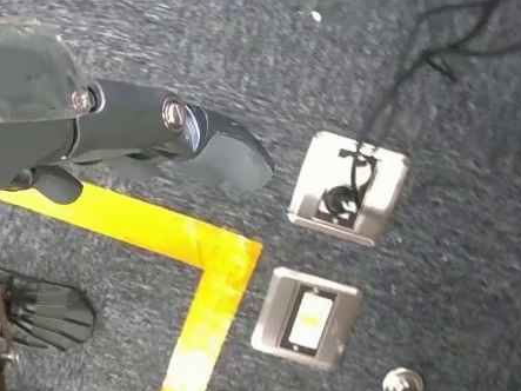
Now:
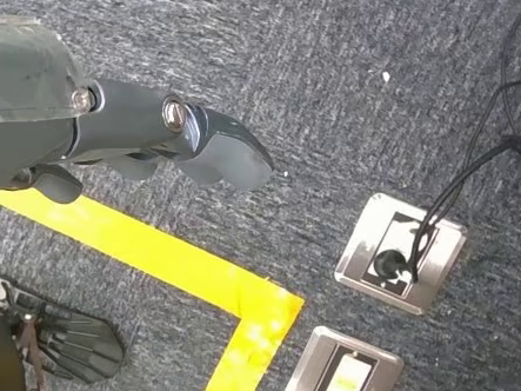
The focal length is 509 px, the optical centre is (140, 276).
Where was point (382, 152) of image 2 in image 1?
[321, 91]
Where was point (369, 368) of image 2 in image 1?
[331, 302]
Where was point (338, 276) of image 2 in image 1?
[291, 217]
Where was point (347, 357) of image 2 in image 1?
[308, 295]
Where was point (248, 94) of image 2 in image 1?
[187, 48]
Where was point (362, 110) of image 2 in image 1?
[298, 51]
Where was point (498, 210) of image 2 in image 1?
[435, 136]
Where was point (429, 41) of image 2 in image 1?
out of view
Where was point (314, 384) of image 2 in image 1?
[280, 325]
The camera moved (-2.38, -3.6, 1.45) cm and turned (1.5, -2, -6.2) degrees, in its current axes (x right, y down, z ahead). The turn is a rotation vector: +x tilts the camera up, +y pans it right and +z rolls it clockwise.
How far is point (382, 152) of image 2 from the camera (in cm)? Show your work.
Match in image 1: (321, 91)
Lens distortion: small
Without the rotation = (321, 91) rotated by (-1.5, 2, 6.2) degrees = (358, 125)
Shift in y = 125 − 152 = -27 px
Pixels from centre = 125 − 276 = -151 px
Depth = (focal length × move down − pixels from centre × move ahead) / shift = (509 × (-3.6) − (-151) × 1.45) / (-27) = (-1832.4 − (-218.95)) / (-27) = -1613.45 / (-27) = 59.8 cm
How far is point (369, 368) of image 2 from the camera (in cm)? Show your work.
Match in image 1: (331, 302)
Lens distortion: small
Without the rotation = (331, 302) rotated by (-1.5, 2, 6.2) degrees = (347, 338)
Shift in y = 338 − 368 = -30 px
Pixels from centre = 338 − 276 = 62 px
Depth = (focal length × move down − pixels from centre × move ahead) / shift = (509 × (-3.6) − 62 × 1.45) / (-30) = (-1832.4 − 89.9) / (-30) = -1922.3 / (-30) = 64.1 cm
